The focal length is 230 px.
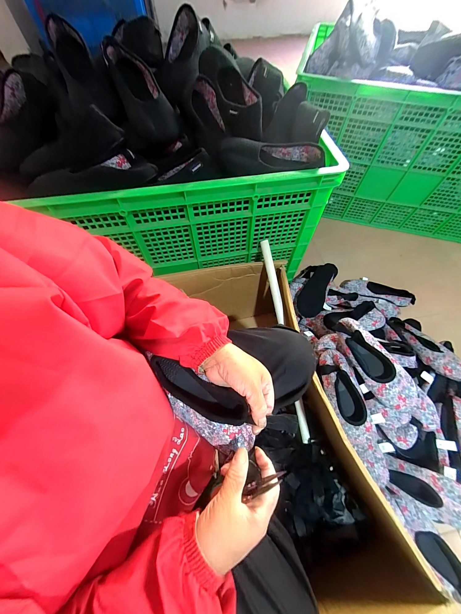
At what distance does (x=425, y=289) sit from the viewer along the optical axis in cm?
102.8

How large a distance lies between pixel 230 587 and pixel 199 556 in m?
0.090

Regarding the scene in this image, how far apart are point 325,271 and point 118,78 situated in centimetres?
81.8

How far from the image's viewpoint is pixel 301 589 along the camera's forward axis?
0.354 m

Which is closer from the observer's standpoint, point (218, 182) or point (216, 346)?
point (216, 346)

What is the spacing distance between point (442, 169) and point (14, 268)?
1330 millimetres

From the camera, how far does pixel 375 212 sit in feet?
3.627

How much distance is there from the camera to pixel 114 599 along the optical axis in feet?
0.715

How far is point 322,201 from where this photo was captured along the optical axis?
1.897ft

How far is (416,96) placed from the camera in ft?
2.472

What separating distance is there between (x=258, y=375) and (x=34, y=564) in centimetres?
24.9

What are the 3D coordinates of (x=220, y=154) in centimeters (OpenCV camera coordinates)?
(-2.2, -34.2, 50.9)

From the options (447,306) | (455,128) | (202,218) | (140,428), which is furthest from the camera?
(447,306)

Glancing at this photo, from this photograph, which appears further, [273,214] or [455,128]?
[455,128]

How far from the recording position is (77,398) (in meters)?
0.171

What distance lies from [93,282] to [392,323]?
0.906m

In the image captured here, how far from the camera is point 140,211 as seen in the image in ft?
1.702

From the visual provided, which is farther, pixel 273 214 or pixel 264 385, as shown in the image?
pixel 273 214

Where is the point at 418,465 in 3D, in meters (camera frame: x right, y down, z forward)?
(0.495, 0.418, 0.595)

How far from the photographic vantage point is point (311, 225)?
2.131ft

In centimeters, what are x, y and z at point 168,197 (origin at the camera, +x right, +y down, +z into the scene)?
(-13.4, -23.6, 48.7)

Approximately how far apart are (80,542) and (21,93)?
0.907 metres

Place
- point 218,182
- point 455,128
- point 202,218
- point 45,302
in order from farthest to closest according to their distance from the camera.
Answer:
point 455,128, point 202,218, point 218,182, point 45,302
